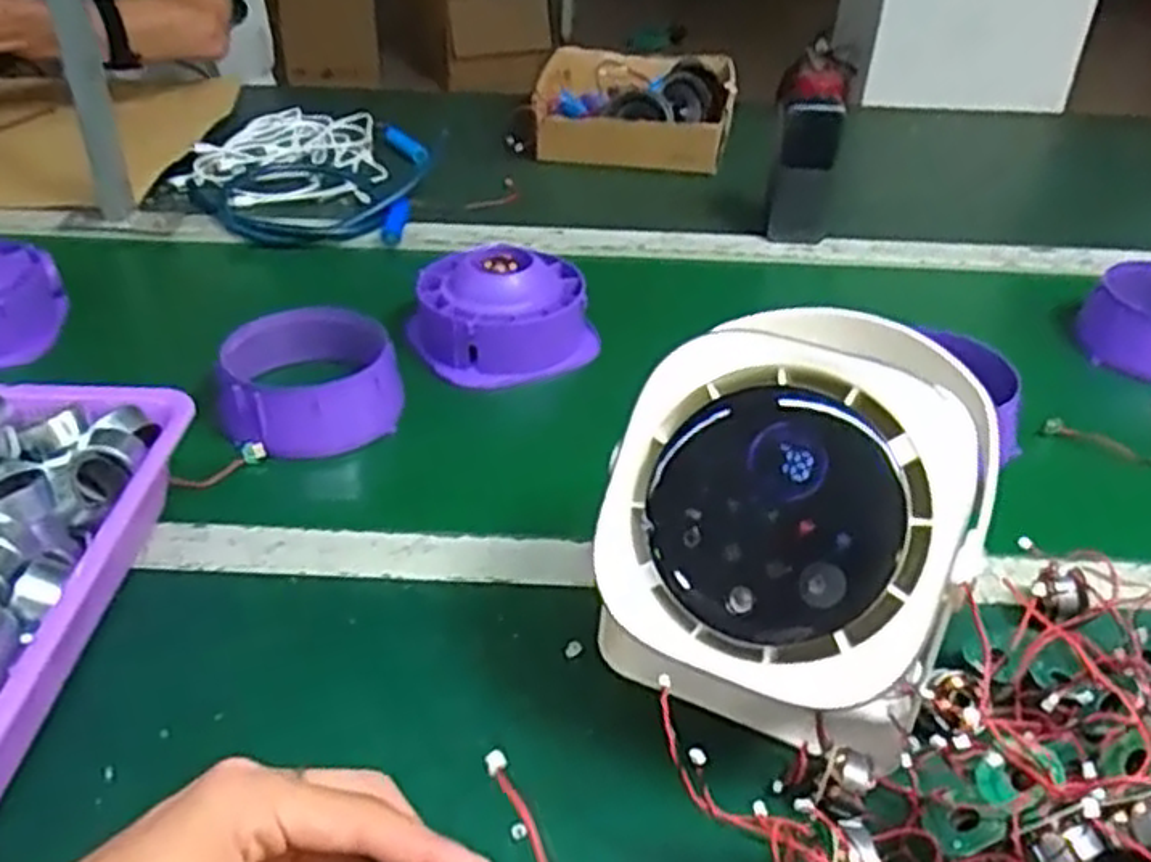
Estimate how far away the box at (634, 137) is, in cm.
112.2
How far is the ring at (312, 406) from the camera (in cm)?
69.5
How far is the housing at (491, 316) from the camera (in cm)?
78.6
